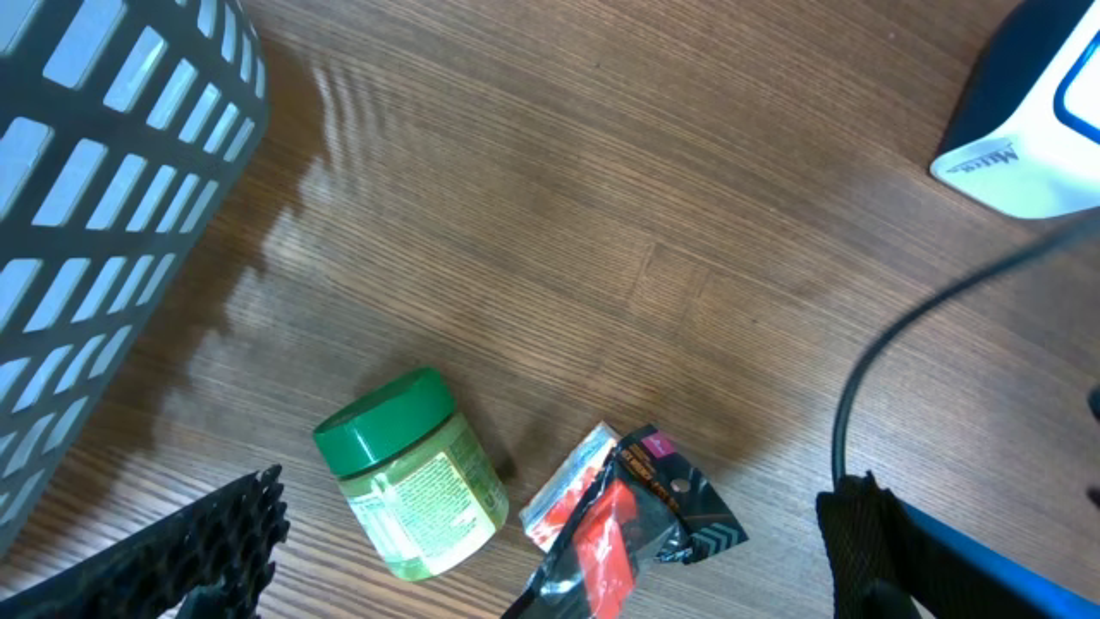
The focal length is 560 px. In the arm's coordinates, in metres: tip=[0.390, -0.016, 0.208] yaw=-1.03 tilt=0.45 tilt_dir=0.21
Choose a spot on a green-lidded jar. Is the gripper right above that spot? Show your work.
Green-lidded jar: pixel (399, 446)
Spot straight below the gripper: (487, 357)
Offset right in the image ≈ -0.041 m
Offset up in the image ≈ -0.031 m
Image right, in the arm's axes = (cos(yaw), sin(yaw)) = (cos(-1.03), sin(-1.03)) = (0.515, -0.857)
Image up, in the arm's axes = (-sin(yaw), cos(yaw)) = (0.857, 0.515)
Move = offset right × image right + offset up × image up = -0.041 × (0.515, -0.857) + (-0.031) × (0.857, 0.515) = (-0.048, 0.019) m
Goal = tip + move = (0.390, -0.016) + (-0.048, 0.019) = (0.342, 0.003) m
Distance to move = √((-0.048)² + 0.019²) = 0.052 m
Lined up (within 0.02 m)? 0.052 ≥ 0.02, so no
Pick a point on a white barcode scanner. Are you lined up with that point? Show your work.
White barcode scanner: pixel (1018, 160)
Spot straight below the gripper: (487, 357)
Offset right in the image ≈ 0.286 m
Offset up in the image ≈ 0.113 m
Image right, in the arm's axes = (cos(yaw), sin(yaw)) = (cos(-1.03), sin(-1.03)) = (0.515, -0.857)
Image up, in the arm's axes = (-sin(yaw), cos(yaw)) = (0.857, 0.515)
Move = offset right × image right + offset up × image up = 0.286 × (0.515, -0.857) + 0.113 × (0.857, 0.515) = (0.244, -0.187) m
Goal = tip + move = (0.390, -0.016) + (0.244, -0.187) = (0.634, -0.203) m
Distance to move = √(0.244² + (-0.187)²) = 0.307 m
Lined up (within 0.02 m)? 0.307 ≥ 0.02, so no
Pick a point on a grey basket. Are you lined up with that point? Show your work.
Grey basket: pixel (134, 97)
Spot straight below the gripper: (487, 357)
Offset right in the image ≈ -0.106 m
Offset up in the image ≈ 0.089 m
Image right, in the arm's axes = (cos(yaw), sin(yaw)) = (cos(-1.03), sin(-1.03)) = (0.515, -0.857)
Image up, in the arm's axes = (-sin(yaw), cos(yaw)) = (0.857, 0.515)
Move = offset right × image right + offset up × image up = -0.106 × (0.515, -0.857) + 0.089 × (0.857, 0.515) = (0.022, 0.137) m
Goal = tip + move = (0.390, -0.016) + (0.022, 0.137) = (0.412, 0.121) m
Distance to move = √(0.022² + 0.137²) = 0.139 m
Lined up (within 0.02 m)? 0.139 ≥ 0.02, so no
